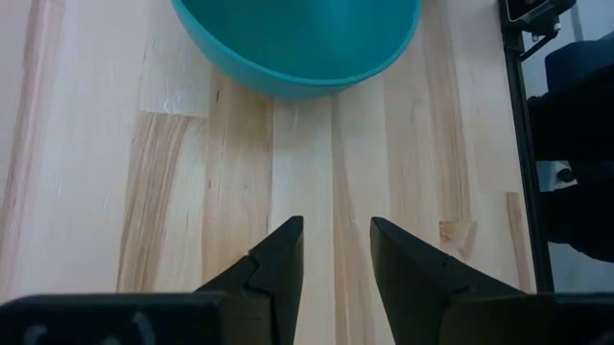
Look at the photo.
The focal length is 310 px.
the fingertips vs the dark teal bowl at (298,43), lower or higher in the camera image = Lower
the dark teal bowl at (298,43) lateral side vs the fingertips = Left
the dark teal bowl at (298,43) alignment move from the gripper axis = Left 2 cm and up 7 cm
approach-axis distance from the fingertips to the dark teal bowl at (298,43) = 15 cm
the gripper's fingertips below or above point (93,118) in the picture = Below
